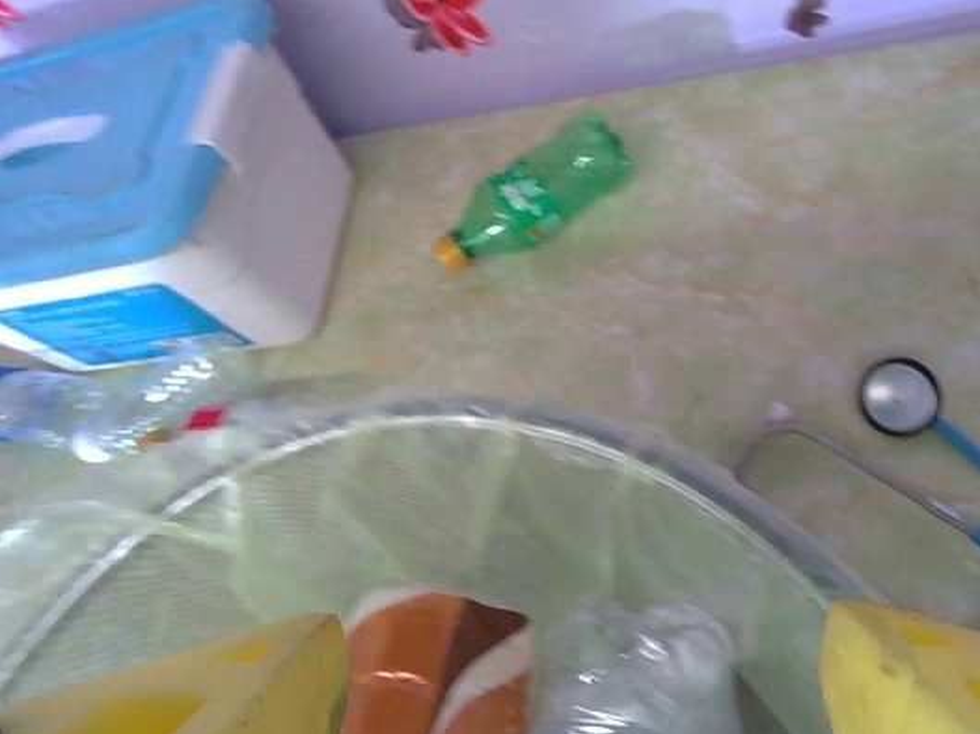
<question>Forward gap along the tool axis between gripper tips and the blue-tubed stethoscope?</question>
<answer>The along-axis distance from the fingertips to the blue-tubed stethoscope works out to 11.6 inches.</answer>
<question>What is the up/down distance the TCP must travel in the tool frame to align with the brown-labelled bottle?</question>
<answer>The up/down offset of the brown-labelled bottle from the tool axis, in the gripper frame, is 3.7 inches down.</answer>
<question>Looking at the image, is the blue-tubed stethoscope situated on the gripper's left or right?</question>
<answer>Relative to the gripper, the blue-tubed stethoscope is on the right.</answer>
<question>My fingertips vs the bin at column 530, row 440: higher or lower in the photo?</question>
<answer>In the photo, the fingertips appear lower than the bin at column 530, row 440.</answer>
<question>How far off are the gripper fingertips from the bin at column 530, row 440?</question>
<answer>The Euclidean distance from the gripper fingertips to the bin is 3.3 inches.</answer>
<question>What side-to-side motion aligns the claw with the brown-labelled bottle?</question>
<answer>The left-right offset of the brown-labelled bottle with respect to the end effector is 1.5 inches left.</answer>
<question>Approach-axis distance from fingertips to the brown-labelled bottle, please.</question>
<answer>For the fingertips to be even with the brown-labelled bottle, the arm must advance 3.0 inches.</answer>
